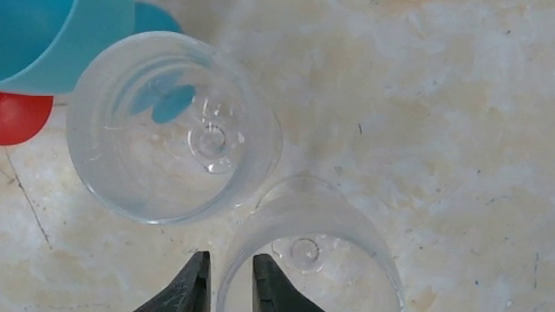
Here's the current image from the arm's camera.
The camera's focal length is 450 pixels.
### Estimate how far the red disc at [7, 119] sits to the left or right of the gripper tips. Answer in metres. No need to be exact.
0.17 metres left

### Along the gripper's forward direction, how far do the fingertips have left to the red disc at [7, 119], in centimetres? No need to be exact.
17 centimetres

